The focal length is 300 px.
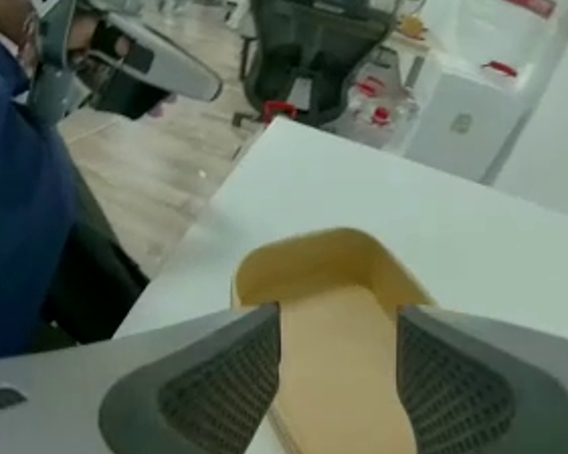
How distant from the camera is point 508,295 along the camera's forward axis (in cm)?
29.0

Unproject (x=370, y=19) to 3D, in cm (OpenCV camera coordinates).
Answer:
(28.6, -70.5, 85.4)

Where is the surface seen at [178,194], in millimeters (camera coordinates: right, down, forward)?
(-477, -134, 1375)

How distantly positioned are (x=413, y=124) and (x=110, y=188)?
1295 millimetres

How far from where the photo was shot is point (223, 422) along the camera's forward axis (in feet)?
0.30

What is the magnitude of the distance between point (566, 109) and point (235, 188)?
0.78m

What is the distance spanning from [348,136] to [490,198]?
94.5 cm

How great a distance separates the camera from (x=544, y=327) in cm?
26.4

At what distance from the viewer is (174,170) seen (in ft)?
4.82

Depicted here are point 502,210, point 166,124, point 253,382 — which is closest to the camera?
point 253,382

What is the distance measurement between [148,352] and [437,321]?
8.4 cm

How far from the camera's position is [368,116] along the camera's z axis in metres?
1.26

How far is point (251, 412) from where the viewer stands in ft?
0.35

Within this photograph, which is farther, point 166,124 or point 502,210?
point 166,124

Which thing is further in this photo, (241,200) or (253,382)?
(241,200)

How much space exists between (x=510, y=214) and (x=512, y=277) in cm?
13.8

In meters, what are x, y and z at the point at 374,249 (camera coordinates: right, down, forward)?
(0.071, 0.019, 0.238)

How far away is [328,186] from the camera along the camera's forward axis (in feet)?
1.19

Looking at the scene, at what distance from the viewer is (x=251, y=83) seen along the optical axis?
1.25 metres

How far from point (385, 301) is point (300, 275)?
0.07 metres

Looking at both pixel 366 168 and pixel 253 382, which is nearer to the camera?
pixel 253 382

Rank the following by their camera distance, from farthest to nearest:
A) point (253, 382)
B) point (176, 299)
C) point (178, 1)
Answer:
1. point (178, 1)
2. point (176, 299)
3. point (253, 382)

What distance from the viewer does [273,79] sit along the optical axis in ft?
4.02
